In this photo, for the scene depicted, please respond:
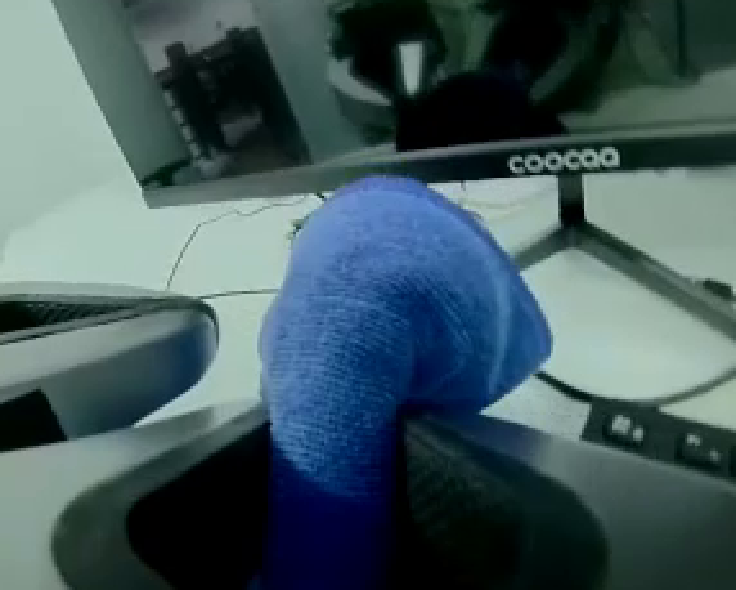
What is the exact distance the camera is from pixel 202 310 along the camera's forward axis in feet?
0.38

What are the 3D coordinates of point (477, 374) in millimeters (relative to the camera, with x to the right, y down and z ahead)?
(31, 23, 111)

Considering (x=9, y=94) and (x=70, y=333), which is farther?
(x=9, y=94)

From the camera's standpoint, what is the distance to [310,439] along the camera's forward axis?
0.09 meters

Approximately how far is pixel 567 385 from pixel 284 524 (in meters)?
0.15

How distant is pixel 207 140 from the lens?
22.1 cm

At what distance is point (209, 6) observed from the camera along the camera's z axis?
15.6 cm

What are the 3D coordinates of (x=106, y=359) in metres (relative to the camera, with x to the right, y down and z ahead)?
(-0.065, 0.019, 0.088)

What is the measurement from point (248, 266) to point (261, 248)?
31 millimetres

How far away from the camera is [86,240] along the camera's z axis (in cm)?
63.8

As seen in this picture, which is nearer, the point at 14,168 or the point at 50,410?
the point at 50,410

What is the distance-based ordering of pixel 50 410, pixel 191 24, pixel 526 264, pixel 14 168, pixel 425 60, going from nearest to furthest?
pixel 50 410, pixel 425 60, pixel 191 24, pixel 526 264, pixel 14 168

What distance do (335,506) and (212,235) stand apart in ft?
1.46

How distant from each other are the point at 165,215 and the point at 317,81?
542 mm

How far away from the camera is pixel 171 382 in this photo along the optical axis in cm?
10.8

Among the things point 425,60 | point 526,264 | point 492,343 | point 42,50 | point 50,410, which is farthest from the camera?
point 42,50

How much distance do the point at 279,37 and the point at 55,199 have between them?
1.49 m

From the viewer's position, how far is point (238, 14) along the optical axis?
15.5 centimetres

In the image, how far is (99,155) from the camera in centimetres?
114.7

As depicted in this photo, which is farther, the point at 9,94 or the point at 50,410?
the point at 9,94

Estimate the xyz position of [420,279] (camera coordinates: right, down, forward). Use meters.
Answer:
(0.014, -0.004, 0.101)

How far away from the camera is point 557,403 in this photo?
179mm

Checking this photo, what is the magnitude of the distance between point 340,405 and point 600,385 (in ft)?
0.49
